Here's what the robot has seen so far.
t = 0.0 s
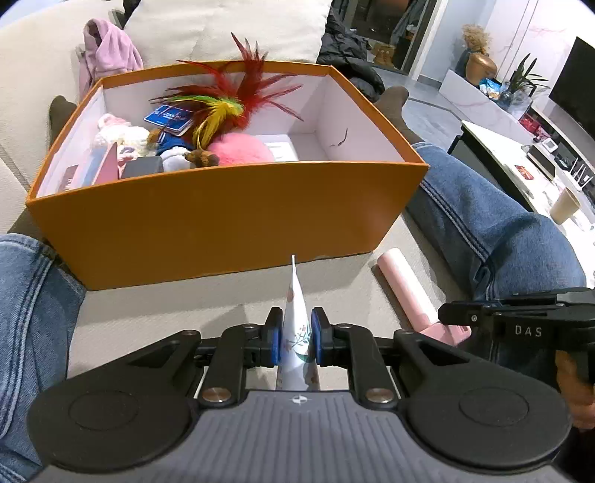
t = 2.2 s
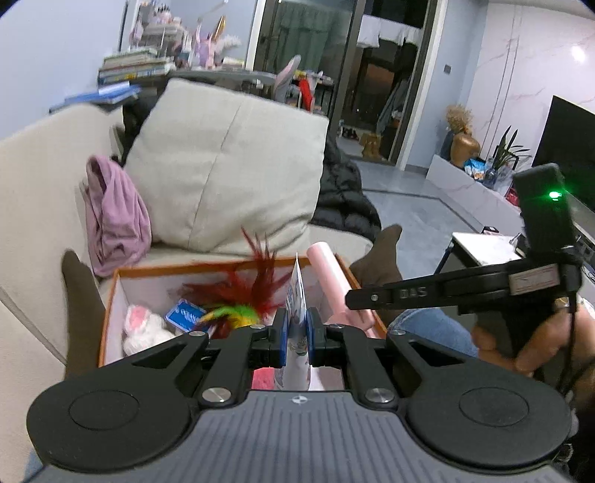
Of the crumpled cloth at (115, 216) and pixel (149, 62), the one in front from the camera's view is the crumpled cloth at (115, 216).
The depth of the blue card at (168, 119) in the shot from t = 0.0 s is 25.0 cm.
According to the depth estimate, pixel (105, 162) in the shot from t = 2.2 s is 38.7 cm from the camera.
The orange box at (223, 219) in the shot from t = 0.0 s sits 18.1 cm from the camera.
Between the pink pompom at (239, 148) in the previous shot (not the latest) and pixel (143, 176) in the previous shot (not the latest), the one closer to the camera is pixel (143, 176) in the previous shot (not the latest).
